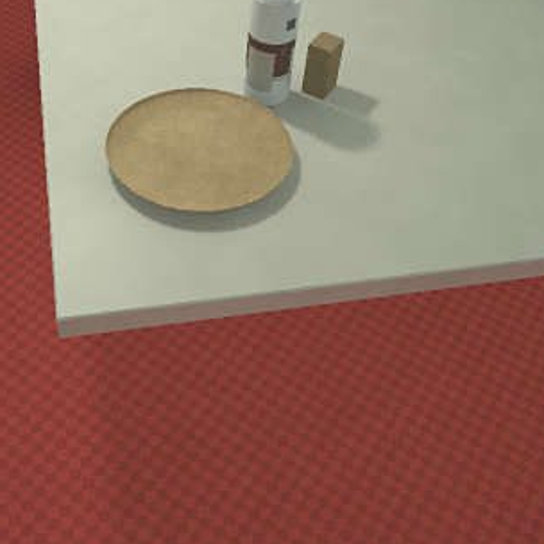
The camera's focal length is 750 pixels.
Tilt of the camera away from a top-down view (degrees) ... 41
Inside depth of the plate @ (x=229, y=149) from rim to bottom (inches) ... 0.5
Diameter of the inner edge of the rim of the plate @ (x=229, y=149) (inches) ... 7.7
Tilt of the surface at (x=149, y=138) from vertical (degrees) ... 90
